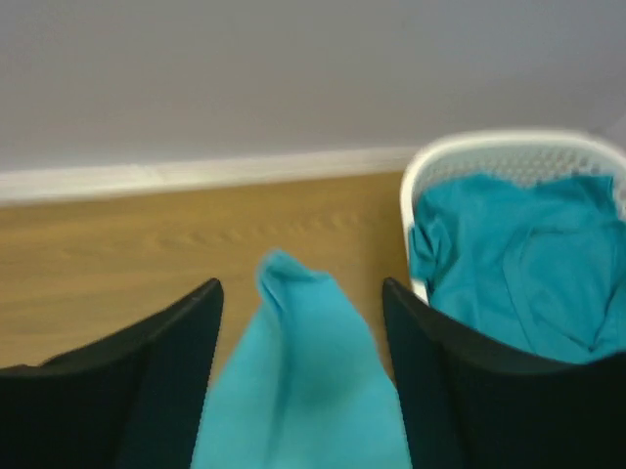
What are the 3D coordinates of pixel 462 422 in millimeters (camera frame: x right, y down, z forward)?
(26, 33, 68)

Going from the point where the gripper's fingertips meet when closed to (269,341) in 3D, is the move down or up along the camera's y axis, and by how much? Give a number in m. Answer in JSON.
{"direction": "down", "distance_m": 0.083}

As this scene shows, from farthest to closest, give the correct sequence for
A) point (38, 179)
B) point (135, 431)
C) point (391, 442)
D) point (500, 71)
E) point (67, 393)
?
point (38, 179) → point (500, 71) → point (391, 442) → point (135, 431) → point (67, 393)

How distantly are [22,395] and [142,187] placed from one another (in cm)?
42.4

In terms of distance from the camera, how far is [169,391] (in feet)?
0.311

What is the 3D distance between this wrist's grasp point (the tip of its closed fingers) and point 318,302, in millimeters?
244

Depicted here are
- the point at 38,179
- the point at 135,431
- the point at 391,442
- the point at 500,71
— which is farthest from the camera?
the point at 38,179

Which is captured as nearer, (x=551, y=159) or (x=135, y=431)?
(x=135, y=431)

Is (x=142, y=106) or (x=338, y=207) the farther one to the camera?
(x=338, y=207)

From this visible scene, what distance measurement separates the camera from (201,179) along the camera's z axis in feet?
1.446

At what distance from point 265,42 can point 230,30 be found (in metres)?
0.029

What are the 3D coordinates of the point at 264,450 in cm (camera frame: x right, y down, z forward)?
(-4.6, 19.1, 33.9)

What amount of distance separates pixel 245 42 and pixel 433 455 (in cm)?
30.6

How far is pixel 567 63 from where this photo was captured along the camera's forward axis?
360mm

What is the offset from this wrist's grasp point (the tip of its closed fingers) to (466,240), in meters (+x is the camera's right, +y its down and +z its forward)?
(0.132, -0.016, 0.171)

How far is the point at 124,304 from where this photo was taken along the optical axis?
0.384 m

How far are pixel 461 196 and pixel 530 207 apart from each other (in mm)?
74

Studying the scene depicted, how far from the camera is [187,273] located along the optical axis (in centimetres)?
39.8

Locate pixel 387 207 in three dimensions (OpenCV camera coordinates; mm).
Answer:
(82, -33, 436)

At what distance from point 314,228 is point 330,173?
0.073 meters

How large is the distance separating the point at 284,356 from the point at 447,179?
24.0cm

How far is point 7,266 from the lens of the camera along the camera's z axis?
0.394 meters

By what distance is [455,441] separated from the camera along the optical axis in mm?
72

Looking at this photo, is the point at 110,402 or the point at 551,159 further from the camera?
the point at 551,159

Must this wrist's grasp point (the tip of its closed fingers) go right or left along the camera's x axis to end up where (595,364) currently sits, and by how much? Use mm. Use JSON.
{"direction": "right", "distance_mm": 35}

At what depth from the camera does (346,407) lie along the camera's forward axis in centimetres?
34.7

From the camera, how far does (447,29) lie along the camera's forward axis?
0.310m
